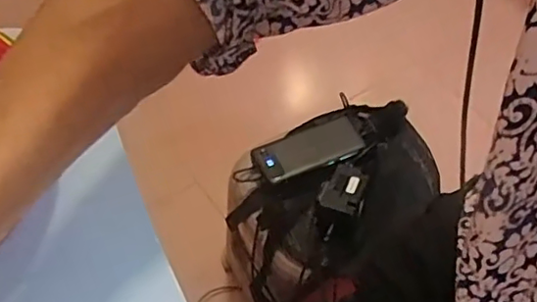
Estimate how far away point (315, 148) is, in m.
0.83
